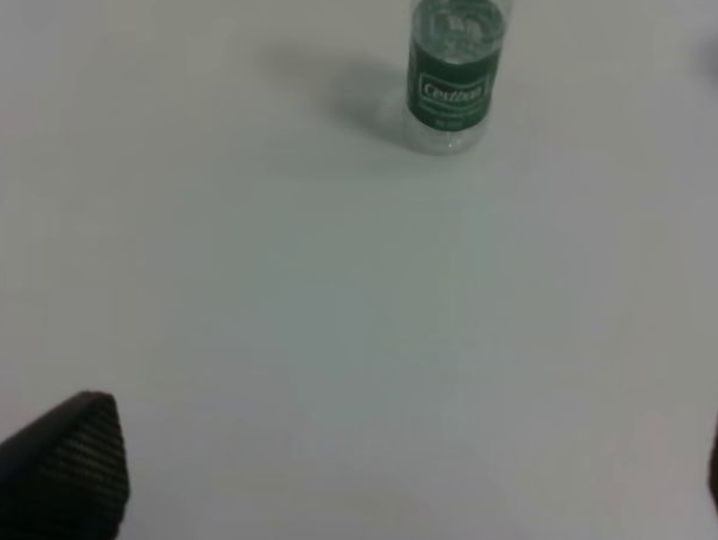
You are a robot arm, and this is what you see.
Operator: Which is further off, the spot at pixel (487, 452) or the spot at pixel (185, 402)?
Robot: The spot at pixel (487, 452) is more distant.
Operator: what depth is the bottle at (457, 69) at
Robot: The camera is 0.400 metres from the bottle at (457, 69).
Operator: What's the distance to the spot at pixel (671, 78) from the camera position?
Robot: Roughly 0.493 metres from the viewpoint.
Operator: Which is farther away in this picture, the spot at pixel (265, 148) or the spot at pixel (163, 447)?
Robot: The farther one is the spot at pixel (265, 148).
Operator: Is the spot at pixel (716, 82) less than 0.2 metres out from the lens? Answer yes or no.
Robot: no
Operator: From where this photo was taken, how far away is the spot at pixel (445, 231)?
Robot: 0.430 metres or so.
